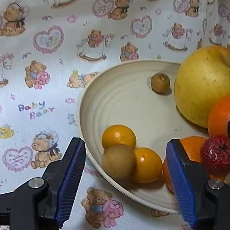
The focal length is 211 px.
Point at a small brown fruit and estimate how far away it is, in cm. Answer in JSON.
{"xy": [160, 82], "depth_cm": 24.4}
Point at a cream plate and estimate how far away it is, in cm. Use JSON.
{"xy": [125, 100], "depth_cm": 23.3}
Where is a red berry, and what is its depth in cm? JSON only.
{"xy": [218, 154], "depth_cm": 11.9}
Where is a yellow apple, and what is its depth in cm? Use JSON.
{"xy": [214, 86], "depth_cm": 17.4}
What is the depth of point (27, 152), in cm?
16.7
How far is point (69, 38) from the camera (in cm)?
23.8
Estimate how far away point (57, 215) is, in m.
0.062
